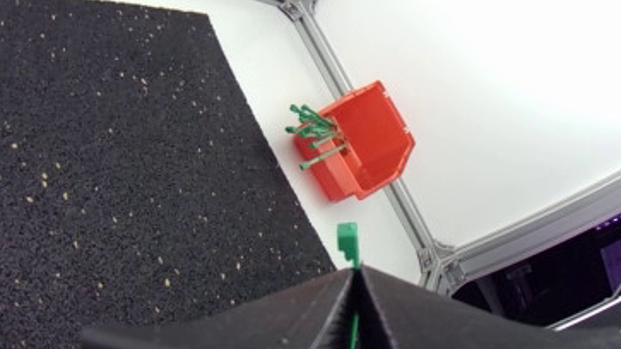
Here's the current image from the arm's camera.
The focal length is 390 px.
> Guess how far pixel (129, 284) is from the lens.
27.3 cm
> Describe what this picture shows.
A dark gripper holds a thin green item near a speckled black mat, with an open bin holding more green items beside a metal frame and white panels.
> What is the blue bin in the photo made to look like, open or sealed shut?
It's open, but red, not blue.
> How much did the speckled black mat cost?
The photo can't tell us that.
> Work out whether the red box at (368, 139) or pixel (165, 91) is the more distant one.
the red box at (368, 139)
